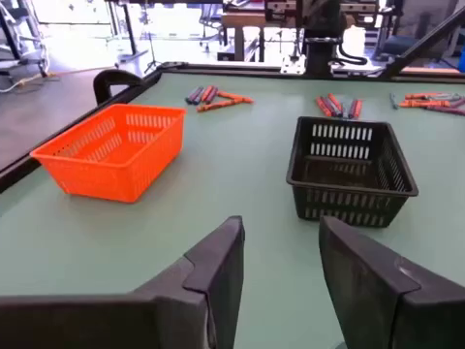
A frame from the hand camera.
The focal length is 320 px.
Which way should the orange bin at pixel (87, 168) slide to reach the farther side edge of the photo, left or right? right
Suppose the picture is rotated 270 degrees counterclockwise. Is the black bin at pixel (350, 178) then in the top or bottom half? bottom
